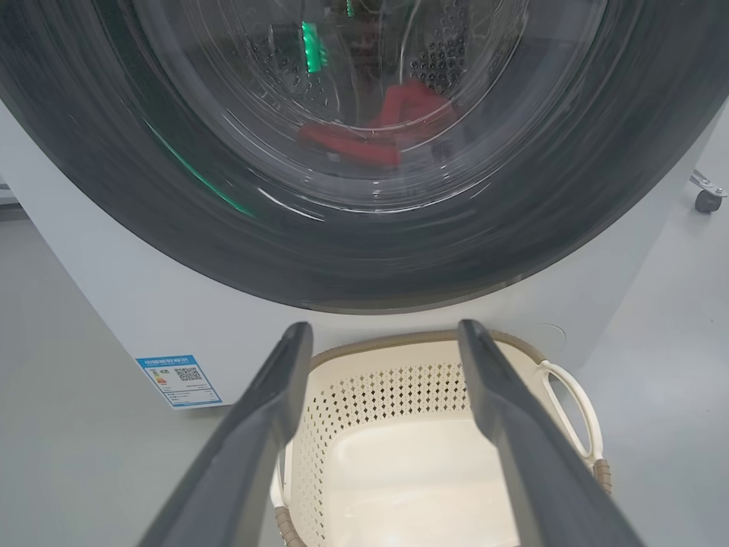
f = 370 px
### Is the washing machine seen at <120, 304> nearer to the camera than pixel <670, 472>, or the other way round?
The washing machine seen at <120, 304> is closer to the camera.

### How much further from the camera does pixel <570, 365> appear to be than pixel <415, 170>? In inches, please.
About 5.9 inches.

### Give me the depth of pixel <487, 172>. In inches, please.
It's roughly 11.5 inches from the lens.

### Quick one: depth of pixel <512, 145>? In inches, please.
Maybe 11.0 inches.

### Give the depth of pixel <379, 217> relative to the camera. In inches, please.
I'd say 11.3 inches.

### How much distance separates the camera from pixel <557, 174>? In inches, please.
About 10.2 inches.

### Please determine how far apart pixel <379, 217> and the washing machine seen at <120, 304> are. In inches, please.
It's about 9.7 inches.

